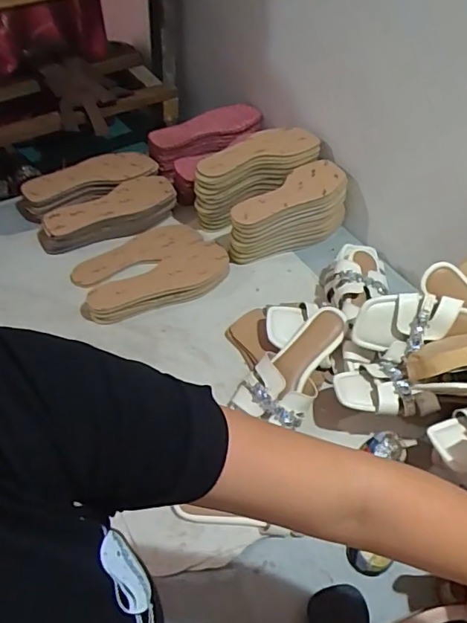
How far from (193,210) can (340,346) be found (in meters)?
0.396

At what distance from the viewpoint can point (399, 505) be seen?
0.309 m

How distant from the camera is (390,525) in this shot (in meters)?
0.312

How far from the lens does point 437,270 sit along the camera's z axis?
2.184ft

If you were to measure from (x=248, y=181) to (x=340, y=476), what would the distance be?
0.632m

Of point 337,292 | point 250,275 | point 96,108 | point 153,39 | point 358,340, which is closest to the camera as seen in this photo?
point 358,340

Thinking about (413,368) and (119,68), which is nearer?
(413,368)

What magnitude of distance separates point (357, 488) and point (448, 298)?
0.417 meters

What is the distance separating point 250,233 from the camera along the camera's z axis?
80.3 cm

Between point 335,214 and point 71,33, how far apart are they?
769 millimetres

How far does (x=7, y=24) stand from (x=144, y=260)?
60.4 centimetres

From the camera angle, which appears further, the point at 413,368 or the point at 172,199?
the point at 172,199

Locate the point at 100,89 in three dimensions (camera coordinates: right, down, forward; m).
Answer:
(-0.268, -0.447, 1.002)

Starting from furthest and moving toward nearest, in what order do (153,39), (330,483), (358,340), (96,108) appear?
(153,39), (96,108), (358,340), (330,483)

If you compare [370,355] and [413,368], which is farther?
[370,355]

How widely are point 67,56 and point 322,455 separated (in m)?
1.000

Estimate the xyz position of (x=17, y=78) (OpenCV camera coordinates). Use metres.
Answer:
(-0.453, -0.489, 1.043)

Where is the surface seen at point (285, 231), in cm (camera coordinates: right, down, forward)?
(8.8, -13.7, 84.9)

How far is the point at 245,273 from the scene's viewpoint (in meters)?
0.860

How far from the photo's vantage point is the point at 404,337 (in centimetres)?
66.4

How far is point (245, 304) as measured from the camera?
81.0 cm

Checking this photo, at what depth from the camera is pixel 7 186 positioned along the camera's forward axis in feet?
3.499

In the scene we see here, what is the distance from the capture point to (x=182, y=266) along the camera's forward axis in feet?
2.621
